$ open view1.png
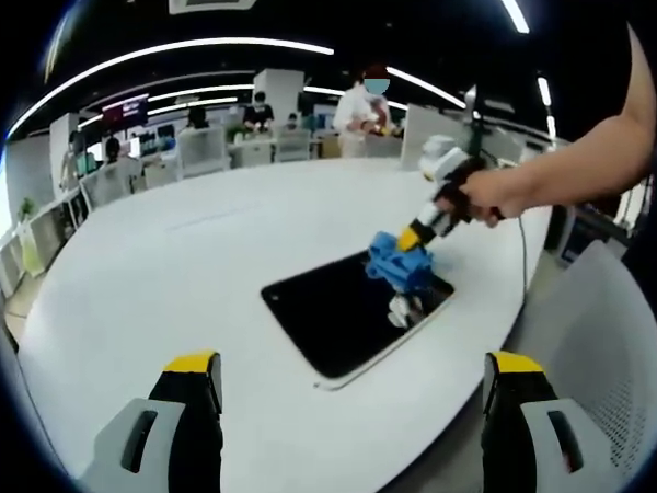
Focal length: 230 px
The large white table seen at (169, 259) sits 35.1 centimeters from the camera.
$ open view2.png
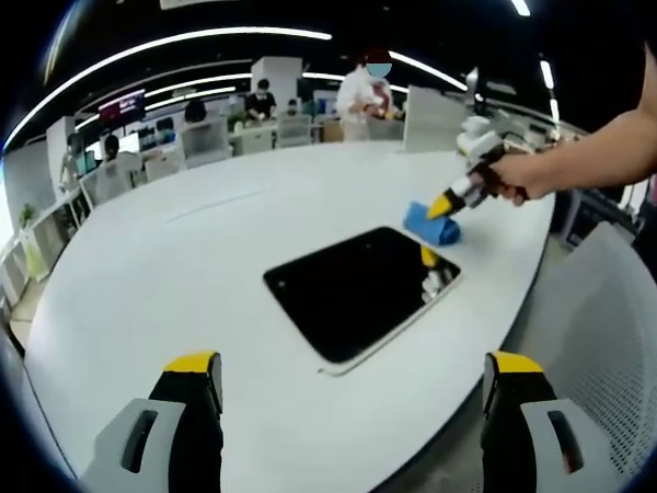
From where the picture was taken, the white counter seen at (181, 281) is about 28.3 centimeters away.
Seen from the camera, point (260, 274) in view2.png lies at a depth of 29.7 centimeters.
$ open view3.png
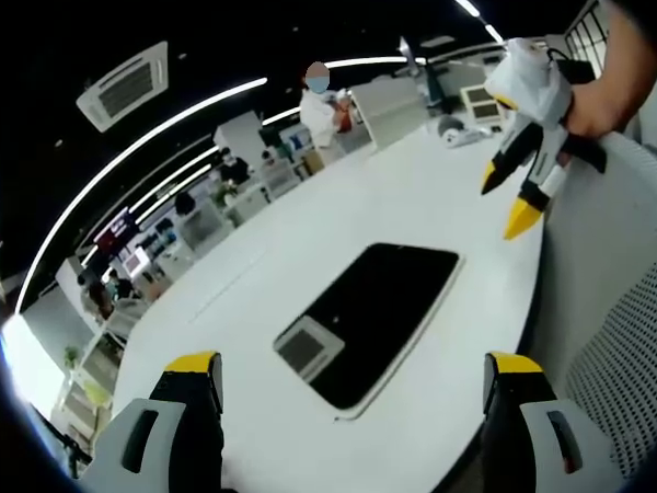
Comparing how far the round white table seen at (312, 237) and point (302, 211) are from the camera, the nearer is the round white table seen at (312, 237).
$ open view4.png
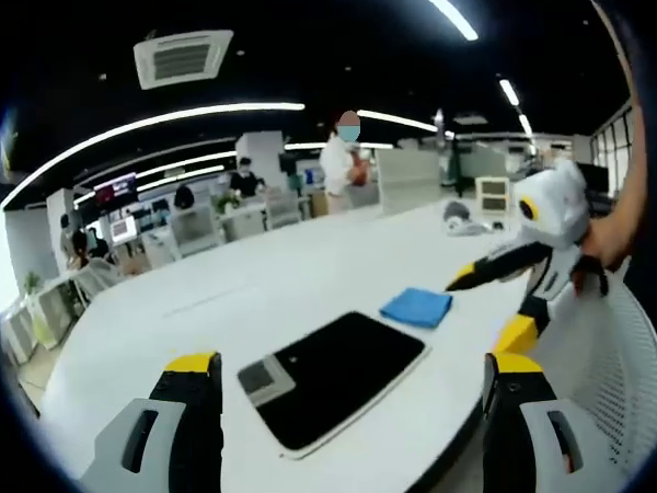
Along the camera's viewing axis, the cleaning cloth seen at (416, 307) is 36.5 centimeters out.
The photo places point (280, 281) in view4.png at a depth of 58.6 centimeters.
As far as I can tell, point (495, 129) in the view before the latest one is 62.6 centimeters from the camera.
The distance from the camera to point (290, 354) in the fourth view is 31.1 centimeters.
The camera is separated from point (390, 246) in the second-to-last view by 34.9 centimeters.
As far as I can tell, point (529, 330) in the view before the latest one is 14.3 centimeters from the camera.
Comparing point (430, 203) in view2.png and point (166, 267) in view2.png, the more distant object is point (430, 203) in view2.png.
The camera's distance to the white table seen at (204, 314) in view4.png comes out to 46.3 centimeters.
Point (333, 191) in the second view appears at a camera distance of 56.0 centimeters.
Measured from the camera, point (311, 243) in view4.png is 88.9 centimeters away.
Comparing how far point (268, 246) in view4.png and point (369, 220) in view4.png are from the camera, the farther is point (369, 220) in view4.png.
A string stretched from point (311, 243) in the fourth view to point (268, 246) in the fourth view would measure 19.2 centimeters.
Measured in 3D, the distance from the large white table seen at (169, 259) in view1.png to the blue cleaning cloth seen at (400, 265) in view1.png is 39.5 centimeters.
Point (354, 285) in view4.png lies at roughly 50.5 centimeters from the camera.
